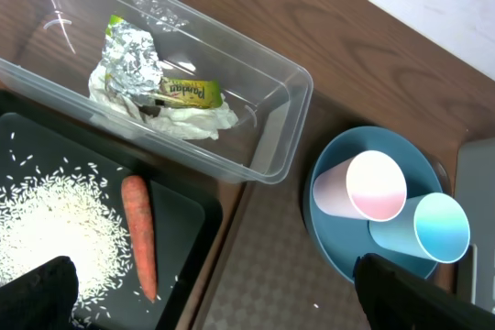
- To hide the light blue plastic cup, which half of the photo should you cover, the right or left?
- right
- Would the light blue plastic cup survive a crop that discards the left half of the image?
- yes
